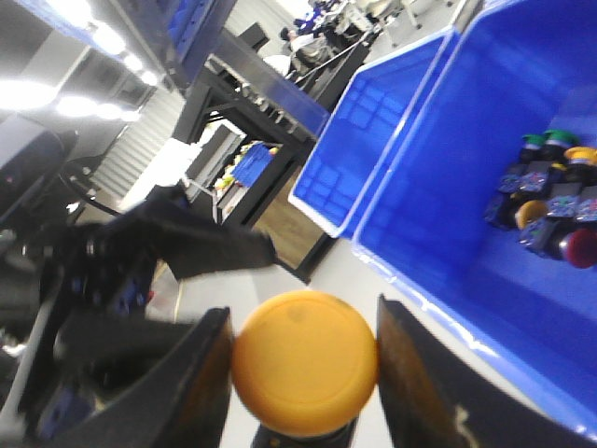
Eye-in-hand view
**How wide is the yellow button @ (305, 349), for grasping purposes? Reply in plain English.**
Close to 1.3 inches.

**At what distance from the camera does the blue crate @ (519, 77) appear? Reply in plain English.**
The depth is 23.0 inches.

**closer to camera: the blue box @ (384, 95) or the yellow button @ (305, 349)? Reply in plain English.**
It's the yellow button.

